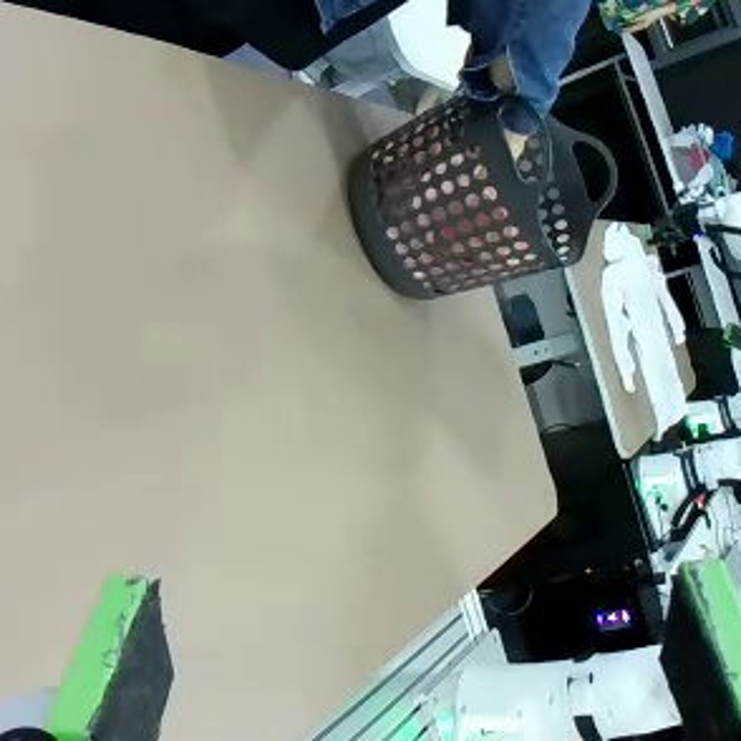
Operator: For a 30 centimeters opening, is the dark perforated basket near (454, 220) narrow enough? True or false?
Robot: True
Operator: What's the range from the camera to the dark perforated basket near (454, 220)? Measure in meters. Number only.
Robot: 0.961
